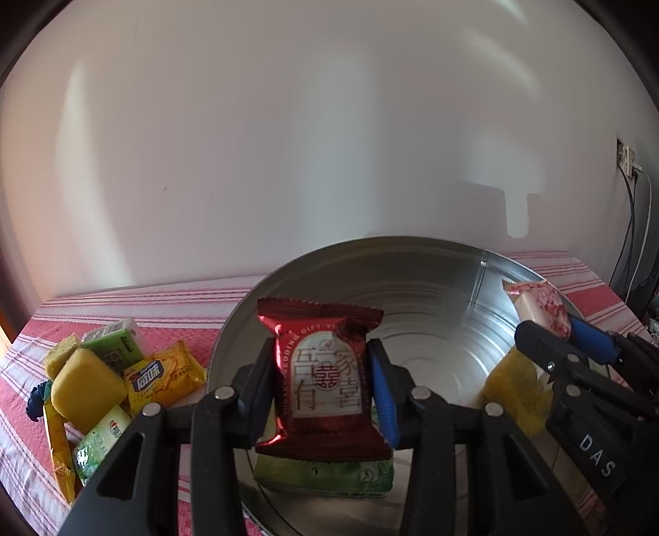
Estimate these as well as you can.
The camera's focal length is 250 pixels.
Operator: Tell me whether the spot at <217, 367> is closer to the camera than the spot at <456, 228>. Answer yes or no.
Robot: yes
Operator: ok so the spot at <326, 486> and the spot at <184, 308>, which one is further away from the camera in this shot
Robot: spot at <184, 308>
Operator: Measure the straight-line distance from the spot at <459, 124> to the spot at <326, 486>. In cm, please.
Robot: 33.2
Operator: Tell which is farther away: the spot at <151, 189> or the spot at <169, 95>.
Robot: spot at <151, 189>
